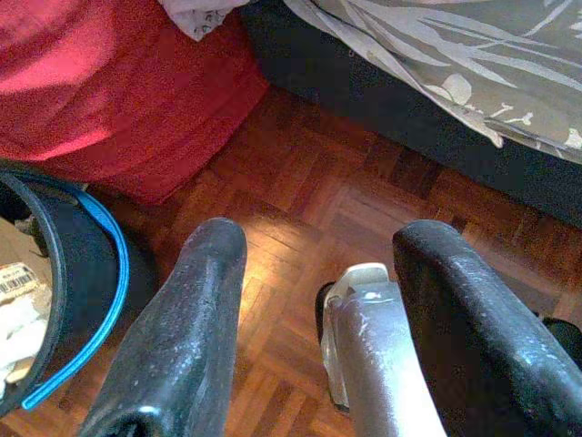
The surface at (29, 71) and the surface at (576, 141) are forty-eight centimetres apart.
Measured from the camera, the farther of the surface at (576, 141) and the surface at (428, 317) is the surface at (576, 141).
The distance between the camera and the surface at (46, 61) comes out to thirty centimetres.
The surface at (250, 64) is at a depth of fifty-seven centimetres.
